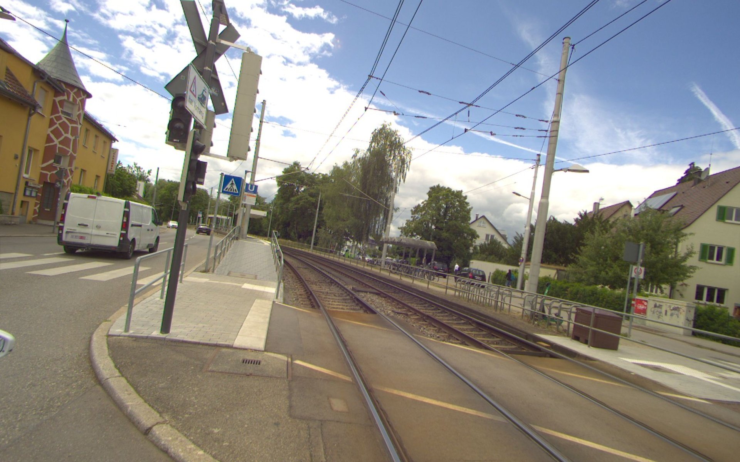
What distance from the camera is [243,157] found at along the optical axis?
5.00 metres

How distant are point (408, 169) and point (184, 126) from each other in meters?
37.2

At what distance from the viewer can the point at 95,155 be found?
3441 cm

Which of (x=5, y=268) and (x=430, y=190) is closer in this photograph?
(x=5, y=268)

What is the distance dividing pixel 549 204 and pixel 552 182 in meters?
0.77

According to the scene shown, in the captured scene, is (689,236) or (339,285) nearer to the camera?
(339,285)

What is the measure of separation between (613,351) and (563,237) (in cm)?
3862

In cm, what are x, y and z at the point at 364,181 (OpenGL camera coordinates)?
(-75, 615, -4026)

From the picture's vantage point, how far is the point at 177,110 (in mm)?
4608

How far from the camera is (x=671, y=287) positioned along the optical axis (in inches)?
1112

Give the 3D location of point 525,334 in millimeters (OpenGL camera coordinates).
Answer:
(4006, -2342, -9926)

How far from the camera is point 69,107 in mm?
22829

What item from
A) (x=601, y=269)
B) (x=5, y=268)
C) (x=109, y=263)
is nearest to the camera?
(x=5, y=268)

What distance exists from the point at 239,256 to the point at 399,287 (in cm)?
809

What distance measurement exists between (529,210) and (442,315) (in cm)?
2257

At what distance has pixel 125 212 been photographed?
1212 centimetres

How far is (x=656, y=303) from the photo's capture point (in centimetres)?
1914

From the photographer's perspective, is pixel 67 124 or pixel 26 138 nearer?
pixel 26 138

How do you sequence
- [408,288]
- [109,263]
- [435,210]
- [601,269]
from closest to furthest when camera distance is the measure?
1. [109,263]
2. [408,288]
3. [601,269]
4. [435,210]

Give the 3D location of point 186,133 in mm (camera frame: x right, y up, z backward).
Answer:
(-2241, 1263, -4607)

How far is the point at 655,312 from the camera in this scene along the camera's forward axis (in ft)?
62.9

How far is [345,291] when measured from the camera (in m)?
14.5

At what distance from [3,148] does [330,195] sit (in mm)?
37230
